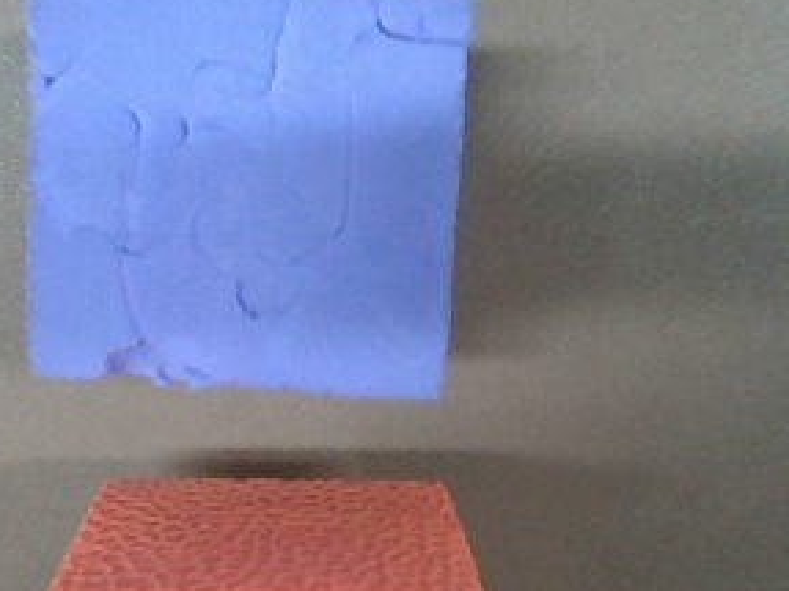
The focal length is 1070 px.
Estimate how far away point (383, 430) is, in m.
0.218
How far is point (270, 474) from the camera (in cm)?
22.0
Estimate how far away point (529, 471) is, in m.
0.221
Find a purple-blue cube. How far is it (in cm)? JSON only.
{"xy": [251, 130], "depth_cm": 15.0}
